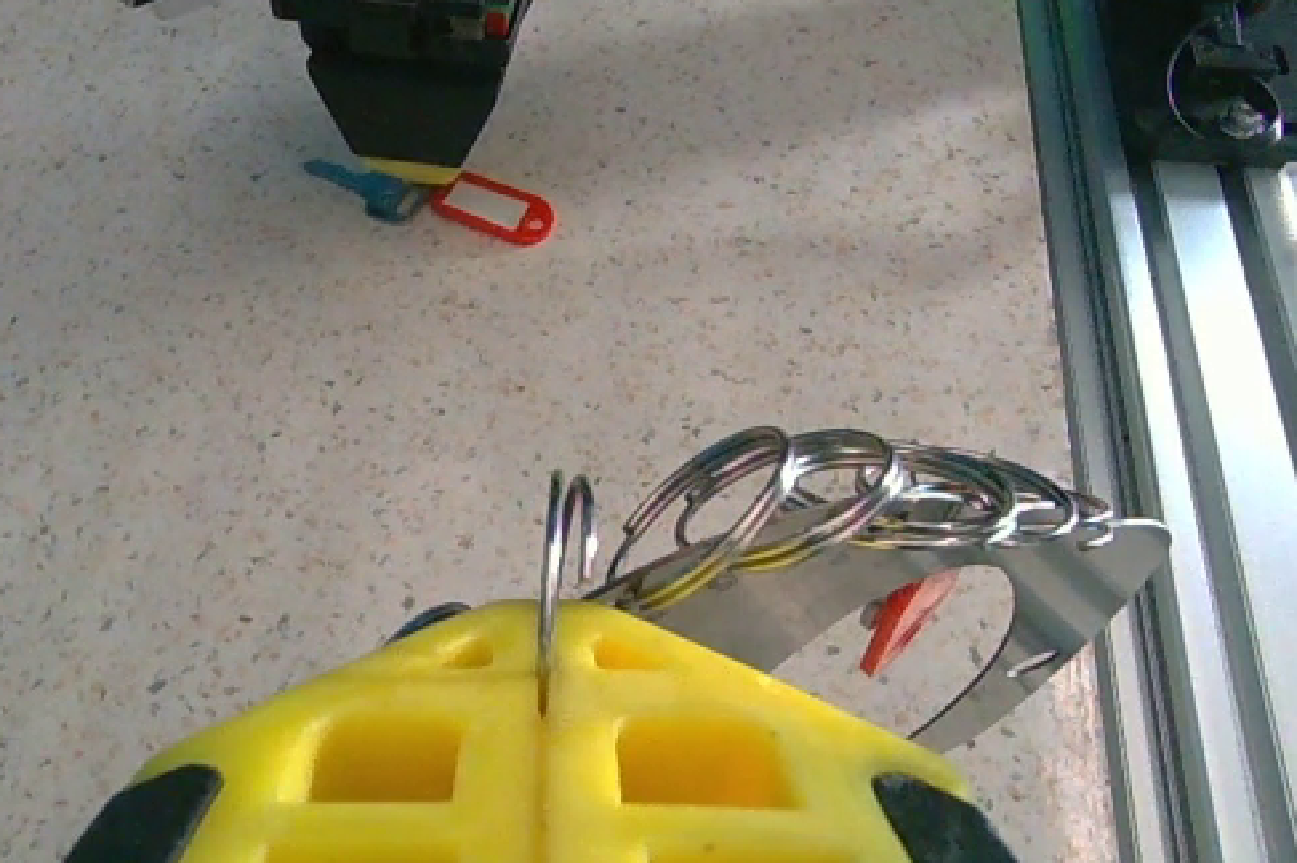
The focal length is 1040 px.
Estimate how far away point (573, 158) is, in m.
0.393
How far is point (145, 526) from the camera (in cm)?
32.3
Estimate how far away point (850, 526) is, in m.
0.117
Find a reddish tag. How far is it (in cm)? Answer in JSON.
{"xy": [480, 201], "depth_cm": 38.3}
